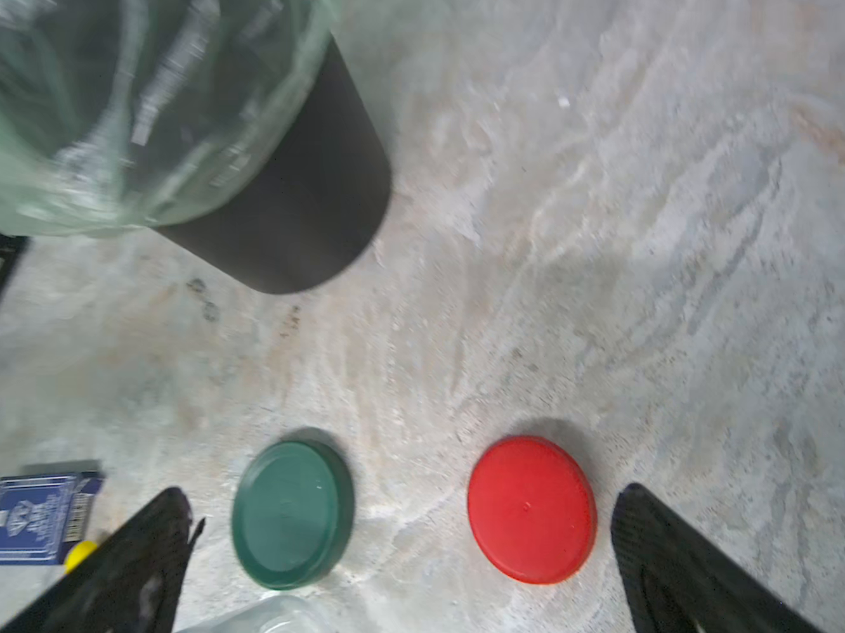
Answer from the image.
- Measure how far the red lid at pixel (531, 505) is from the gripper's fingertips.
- It measures 16.9 centimetres.
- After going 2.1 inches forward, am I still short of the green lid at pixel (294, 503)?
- yes
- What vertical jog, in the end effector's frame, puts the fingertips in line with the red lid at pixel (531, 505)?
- The up/down offset of the red lid at pixel (531, 505) from the tool axis, in the tool frame, is 12.3 centimetres down.
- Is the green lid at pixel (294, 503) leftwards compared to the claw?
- yes
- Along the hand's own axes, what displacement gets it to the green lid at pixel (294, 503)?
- You'd move 6.5 centimetres left, 16.6 centimetres down and 12.1 centimetres forward.
